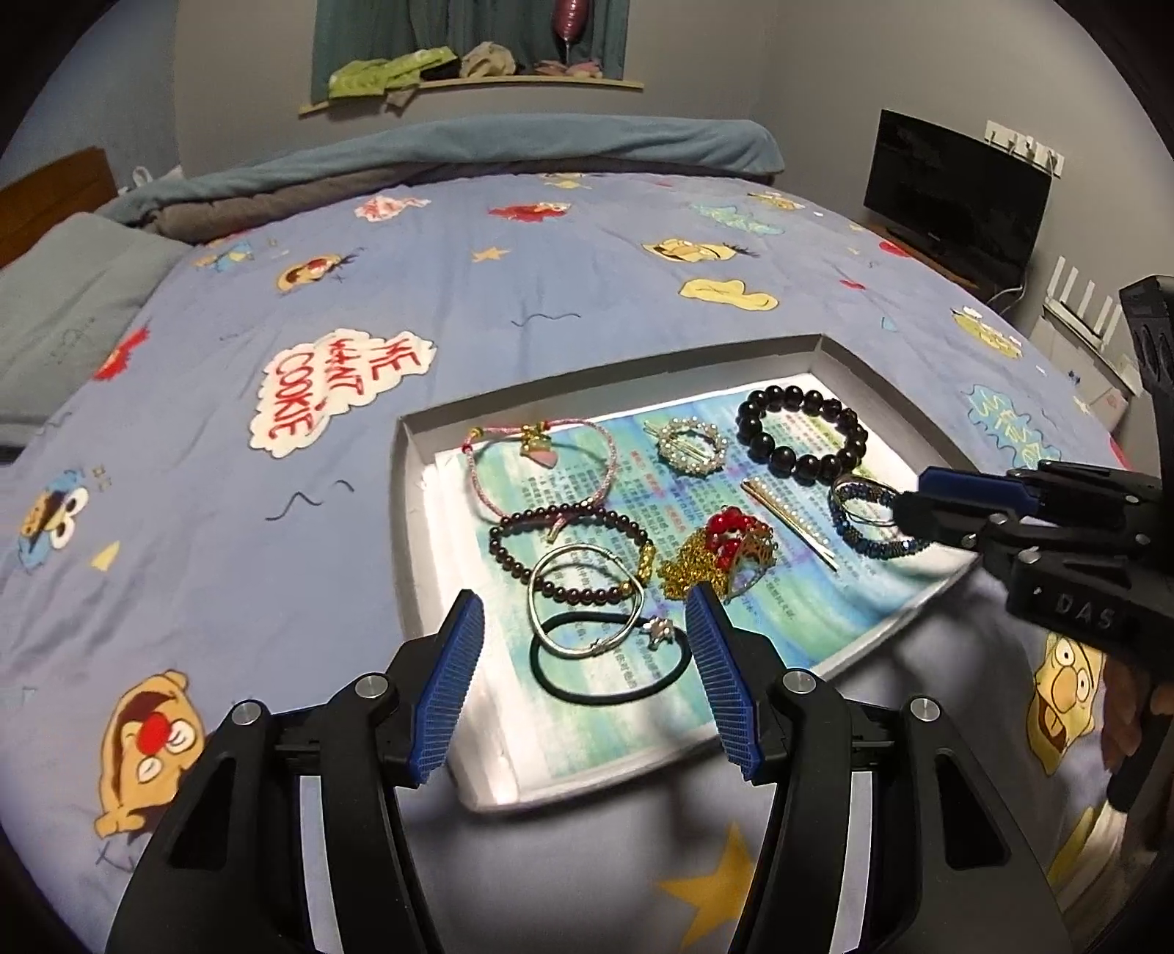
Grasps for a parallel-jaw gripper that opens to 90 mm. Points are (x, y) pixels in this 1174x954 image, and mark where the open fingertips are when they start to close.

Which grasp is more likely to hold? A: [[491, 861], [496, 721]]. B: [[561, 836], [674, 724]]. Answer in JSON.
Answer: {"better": "A", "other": "slips"}

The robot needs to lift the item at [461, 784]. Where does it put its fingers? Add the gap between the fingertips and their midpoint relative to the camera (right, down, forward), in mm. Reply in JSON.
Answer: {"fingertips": [[574, 745], [577, 837]], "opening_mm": 34, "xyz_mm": [-4, 101, 124]}

